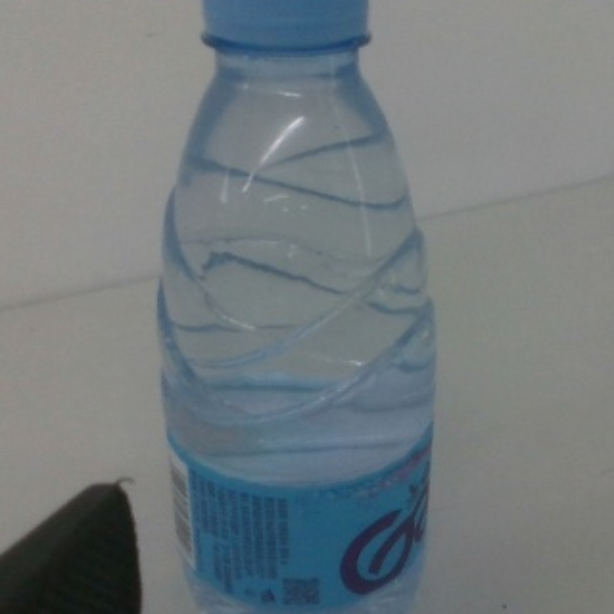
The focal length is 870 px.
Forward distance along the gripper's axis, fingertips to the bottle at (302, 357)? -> 0.066 m.
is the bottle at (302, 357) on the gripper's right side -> No.
